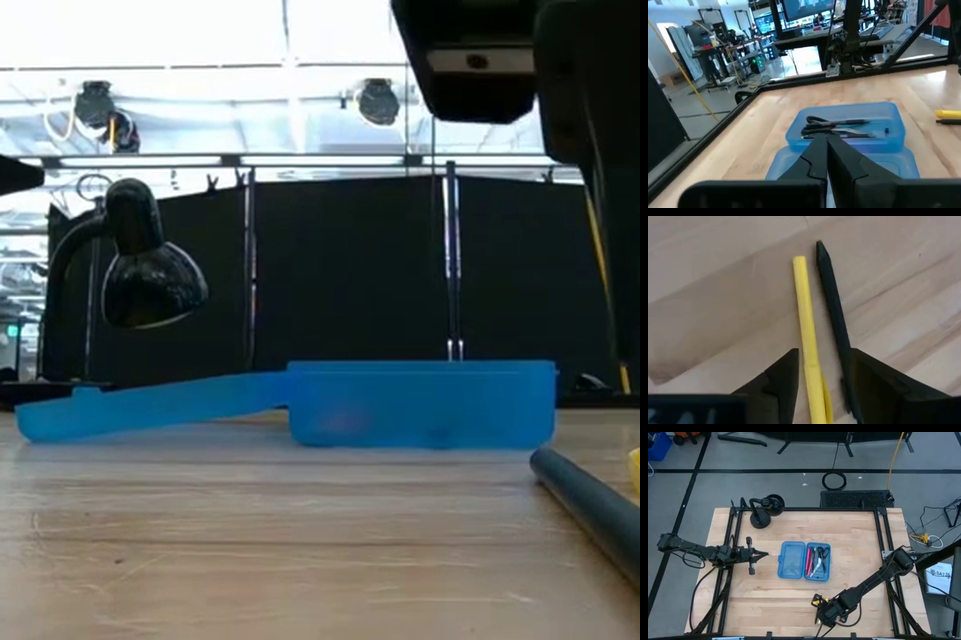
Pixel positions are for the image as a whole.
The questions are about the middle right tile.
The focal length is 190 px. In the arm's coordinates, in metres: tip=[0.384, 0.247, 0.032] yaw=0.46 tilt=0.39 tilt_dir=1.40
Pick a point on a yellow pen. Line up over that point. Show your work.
Yellow pen: pixel (807, 333)
Where the gripper would land: (811, 347)
Gap right in the picture ≈ -0.003 m
Gap up in the picture ≈ 0.010 m
Picture right, in the arm's axes = (cos(yaw), sin(yaw)) = (cos(0.46), sin(0.46)) = (0.896, 0.444)
Picture up, in the arm's axes = (-sin(yaw), cos(yaw)) = (-0.444, 0.896)
Move = gap right × picture right + gap up × picture up = -0.003 × (0.896, 0.444) + 0.010 × (-0.444, 0.896) = (-0.007, 0.008) m
Goal = tip + move = (0.384, 0.247) + (-0.007, 0.008) = (0.377, 0.255) m
Length of the move = √((-0.007)² + 0.008²) = 0.011 m
Lined up before the move (within 0.02 m)? 0.011 < 0.02, so yes
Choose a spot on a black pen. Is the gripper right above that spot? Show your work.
Black pen: pixel (835, 316)
Where the gripper would land: (811, 347)
Gap right in the picture ≈ 0.019 m
Gap up in the picture ≈ 0.022 m
Picture right, in the arm's axes = (cos(yaw), sin(yaw)) = (cos(0.46), sin(0.46)) = (0.896, 0.444)
Picture up, in the arm's axes = (-sin(yaw), cos(yaw)) = (-0.444, 0.896)
Move = gap right × picture right + gap up × picture up = 0.019 × (0.896, 0.444) + 0.022 × (-0.444, 0.896) = (0.007, 0.028) m
Goal = tip + move = (0.384, 0.247) + (0.007, 0.028) = (0.391, 0.275) m
Length of the move = √(0.007² + 0.028²) = 0.029 m
Lined up (within 0.02 m)? 0.029 ≥ 0.02, so no
